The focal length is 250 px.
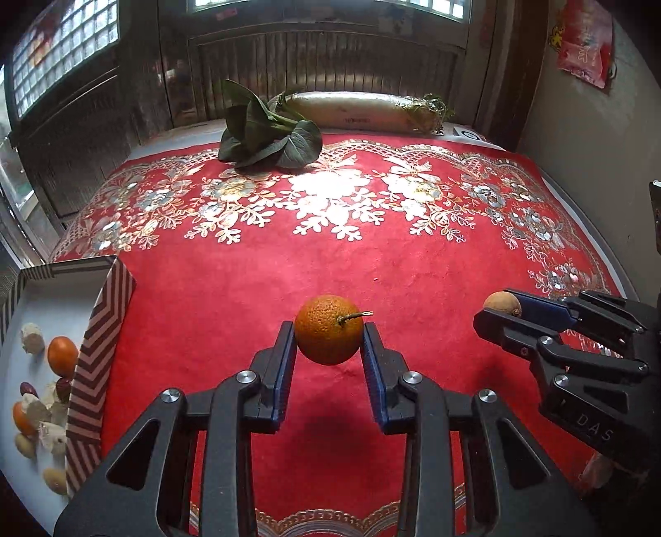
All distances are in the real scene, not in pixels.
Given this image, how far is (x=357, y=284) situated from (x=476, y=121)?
649 mm

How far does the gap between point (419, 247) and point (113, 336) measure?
26.6 centimetres

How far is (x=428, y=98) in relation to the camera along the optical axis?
0.37 m

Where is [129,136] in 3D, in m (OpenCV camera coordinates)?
(-0.548, -0.367, 0.469)

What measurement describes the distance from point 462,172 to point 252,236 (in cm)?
30.5

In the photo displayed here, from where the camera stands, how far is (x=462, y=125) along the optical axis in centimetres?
49.2

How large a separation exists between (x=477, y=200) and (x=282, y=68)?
0.49m

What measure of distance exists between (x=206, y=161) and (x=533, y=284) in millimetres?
438

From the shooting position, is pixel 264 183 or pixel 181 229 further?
pixel 264 183

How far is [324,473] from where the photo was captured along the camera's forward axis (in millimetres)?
106

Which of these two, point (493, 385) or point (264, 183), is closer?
point (493, 385)

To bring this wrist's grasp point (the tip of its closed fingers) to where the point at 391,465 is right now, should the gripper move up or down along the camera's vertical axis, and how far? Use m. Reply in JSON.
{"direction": "down", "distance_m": 0.075}

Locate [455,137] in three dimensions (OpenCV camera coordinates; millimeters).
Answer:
(239, -246, 385)

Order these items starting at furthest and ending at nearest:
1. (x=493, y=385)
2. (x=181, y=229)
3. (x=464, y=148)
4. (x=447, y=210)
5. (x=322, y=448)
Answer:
1. (x=464, y=148)
2. (x=447, y=210)
3. (x=181, y=229)
4. (x=493, y=385)
5. (x=322, y=448)

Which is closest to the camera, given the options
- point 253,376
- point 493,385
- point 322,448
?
point 253,376

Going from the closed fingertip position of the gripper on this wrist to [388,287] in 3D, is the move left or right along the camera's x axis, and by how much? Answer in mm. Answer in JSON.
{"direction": "right", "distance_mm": 47}

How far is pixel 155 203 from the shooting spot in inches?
9.99

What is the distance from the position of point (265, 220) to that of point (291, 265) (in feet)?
0.20

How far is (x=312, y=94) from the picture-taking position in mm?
353

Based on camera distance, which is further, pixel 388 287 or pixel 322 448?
pixel 388 287

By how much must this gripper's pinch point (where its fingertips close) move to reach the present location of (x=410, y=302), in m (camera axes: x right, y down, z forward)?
(0.062, -0.010, 0.049)

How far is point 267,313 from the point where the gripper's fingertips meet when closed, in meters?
0.06

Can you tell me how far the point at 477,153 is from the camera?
364 mm

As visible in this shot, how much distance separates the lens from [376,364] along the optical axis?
89 millimetres

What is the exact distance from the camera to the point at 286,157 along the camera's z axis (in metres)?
0.28

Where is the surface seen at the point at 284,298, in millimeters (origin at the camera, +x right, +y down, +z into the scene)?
(-31, 20, 180)

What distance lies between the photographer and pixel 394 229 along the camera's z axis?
0.23 metres
